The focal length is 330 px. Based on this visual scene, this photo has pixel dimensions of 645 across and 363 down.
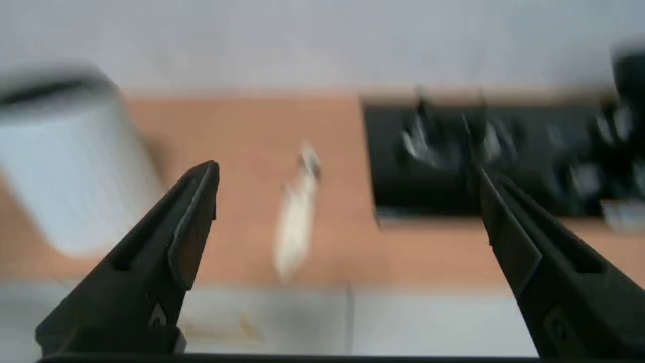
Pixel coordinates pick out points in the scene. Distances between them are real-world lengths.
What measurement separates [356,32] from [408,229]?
0.53m

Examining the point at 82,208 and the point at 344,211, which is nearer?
the point at 82,208

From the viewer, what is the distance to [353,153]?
2.093 ft

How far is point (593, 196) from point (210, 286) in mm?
587

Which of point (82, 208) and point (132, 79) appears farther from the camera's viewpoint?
point (132, 79)

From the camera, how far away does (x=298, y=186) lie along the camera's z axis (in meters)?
0.56

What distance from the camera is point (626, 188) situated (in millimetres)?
520

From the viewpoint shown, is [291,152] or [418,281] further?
[291,152]

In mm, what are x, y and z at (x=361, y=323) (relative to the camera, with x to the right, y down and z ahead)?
(63, 219, 502)

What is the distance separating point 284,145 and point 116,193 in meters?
0.33

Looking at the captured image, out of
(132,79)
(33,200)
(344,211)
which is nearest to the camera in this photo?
(33,200)

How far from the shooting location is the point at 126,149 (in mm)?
422

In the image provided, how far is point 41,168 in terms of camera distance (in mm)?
350

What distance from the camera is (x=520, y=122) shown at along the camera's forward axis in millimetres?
725

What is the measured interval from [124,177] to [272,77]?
20.95 inches

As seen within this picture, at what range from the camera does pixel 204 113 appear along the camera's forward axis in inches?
31.24

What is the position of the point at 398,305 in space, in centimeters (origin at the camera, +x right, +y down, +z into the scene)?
(10.5, 16.8, 44.0)

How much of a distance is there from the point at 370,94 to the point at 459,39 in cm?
24.6

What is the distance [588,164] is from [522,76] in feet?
1.23

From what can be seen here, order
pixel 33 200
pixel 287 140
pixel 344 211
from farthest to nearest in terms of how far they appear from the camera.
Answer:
pixel 287 140, pixel 344 211, pixel 33 200

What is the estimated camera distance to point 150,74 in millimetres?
873

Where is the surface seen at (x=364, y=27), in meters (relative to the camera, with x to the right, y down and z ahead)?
(0.105, -0.363, 0.785)

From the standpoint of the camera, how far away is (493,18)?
76.7cm
